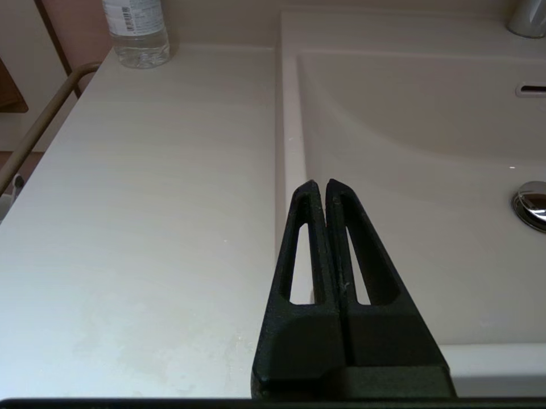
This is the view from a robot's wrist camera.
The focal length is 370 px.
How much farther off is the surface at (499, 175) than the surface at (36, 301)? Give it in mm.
About 189 millimeters further away.
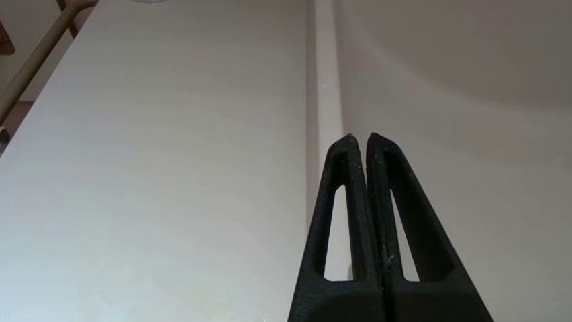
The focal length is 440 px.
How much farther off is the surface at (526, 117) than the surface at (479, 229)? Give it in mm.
About 98 millimeters further away.
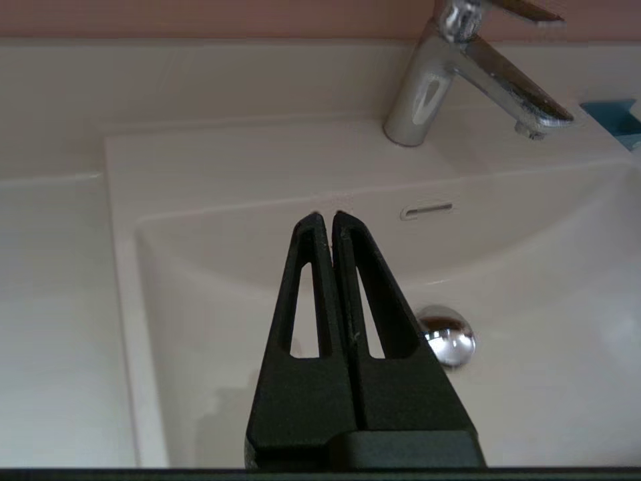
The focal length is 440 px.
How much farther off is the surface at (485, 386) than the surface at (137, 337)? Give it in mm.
About 172 millimeters further away.
